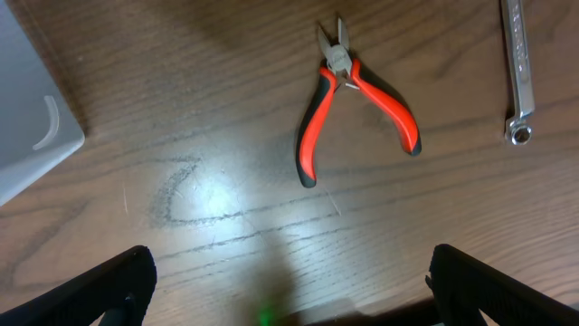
Prompt: Relative to the claw's center line in the wrist camera, how far up or down is the silver wrench at <518, 67>?
A) up: 1.9 inches
B) down: 1.9 inches
Response: A)

Prompt: How far do I shift left or right to line up with the silver wrench at <518, 67>?
A) left: 6.0 inches
B) right: 6.0 inches
Response: B)

